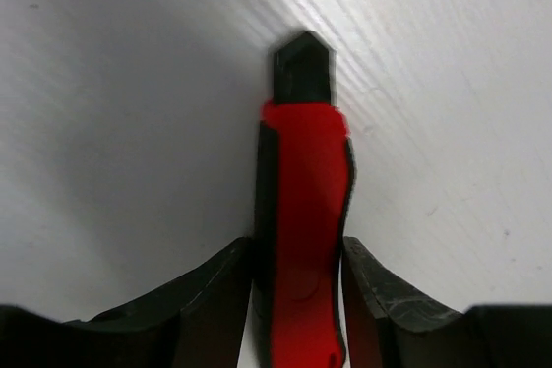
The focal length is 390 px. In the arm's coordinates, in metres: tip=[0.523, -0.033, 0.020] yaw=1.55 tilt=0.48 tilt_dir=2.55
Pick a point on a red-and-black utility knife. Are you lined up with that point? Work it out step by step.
Red-and-black utility knife: pixel (300, 259)
Where the gripper would land: (293, 245)
Gap right in the image ≈ -0.001 m
Gap up in the image ≈ 0.005 m, ignoring height (the point only appears below the landing spot because of the viewpoint)
Image right, in the arm's axes = (cos(yaw), sin(yaw)) = (cos(1.55), sin(1.55)) = (0.021, 1.000)
Image up, in the arm's axes = (-sin(yaw), cos(yaw)) = (-1.000, 0.021)
Move = gap right × image right + gap up × image up = -0.001 × (0.021, 1.000) + 0.005 × (-1.000, 0.021) = (-0.005, -0.001) m
Goal = tip + move = (0.523, -0.033) + (-0.005, -0.001) = (0.518, -0.034) m
Length of the move = √((-0.005)² + (-0.001)²) = 0.005 m
Lined up (within 0.02 m)? 0.005 < 0.02, so yes
